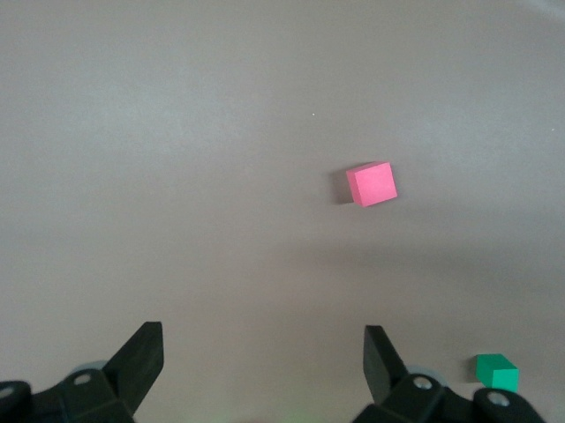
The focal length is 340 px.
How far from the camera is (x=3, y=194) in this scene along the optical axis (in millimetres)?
595

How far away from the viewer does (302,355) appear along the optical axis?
0.67m

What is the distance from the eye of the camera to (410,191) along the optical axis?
0.62m

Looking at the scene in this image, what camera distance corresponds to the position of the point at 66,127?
1.900 feet

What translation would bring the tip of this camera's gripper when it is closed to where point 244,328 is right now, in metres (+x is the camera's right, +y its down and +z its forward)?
(-0.067, 0.155, 0.492)

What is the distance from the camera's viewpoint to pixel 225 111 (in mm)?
584

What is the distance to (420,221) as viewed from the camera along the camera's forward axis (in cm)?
63.2

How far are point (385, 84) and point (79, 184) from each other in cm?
56.0

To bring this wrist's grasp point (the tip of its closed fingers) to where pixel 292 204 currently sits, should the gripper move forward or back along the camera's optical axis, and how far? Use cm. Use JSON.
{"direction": "forward", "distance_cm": 45.3}

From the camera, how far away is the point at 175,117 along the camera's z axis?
0.58 meters

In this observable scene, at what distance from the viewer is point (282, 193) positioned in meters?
0.61

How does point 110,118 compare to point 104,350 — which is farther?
point 104,350

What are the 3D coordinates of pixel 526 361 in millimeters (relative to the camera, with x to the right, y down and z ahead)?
(493, 300, 693)

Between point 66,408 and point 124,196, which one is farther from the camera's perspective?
point 124,196

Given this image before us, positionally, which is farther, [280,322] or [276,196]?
[280,322]

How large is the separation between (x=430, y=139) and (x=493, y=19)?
0.22 m

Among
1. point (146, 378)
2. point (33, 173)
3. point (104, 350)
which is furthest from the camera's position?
point (104, 350)

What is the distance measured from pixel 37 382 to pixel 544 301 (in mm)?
1005

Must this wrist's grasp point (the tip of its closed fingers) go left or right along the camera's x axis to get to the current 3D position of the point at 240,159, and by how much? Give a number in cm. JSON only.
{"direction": "left", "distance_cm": 6.8}

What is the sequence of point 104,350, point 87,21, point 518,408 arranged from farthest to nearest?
point 104,350 → point 87,21 → point 518,408

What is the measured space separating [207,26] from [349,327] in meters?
0.60

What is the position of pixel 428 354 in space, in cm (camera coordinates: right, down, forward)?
(28.7, 28.0, 68.1)

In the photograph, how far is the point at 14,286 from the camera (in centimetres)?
62.5

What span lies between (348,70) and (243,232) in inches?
13.24

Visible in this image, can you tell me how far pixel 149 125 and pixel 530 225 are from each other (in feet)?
2.36

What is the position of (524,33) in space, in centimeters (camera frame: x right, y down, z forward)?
(41.0, -31.2, 58.1)

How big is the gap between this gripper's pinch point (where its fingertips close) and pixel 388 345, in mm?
61
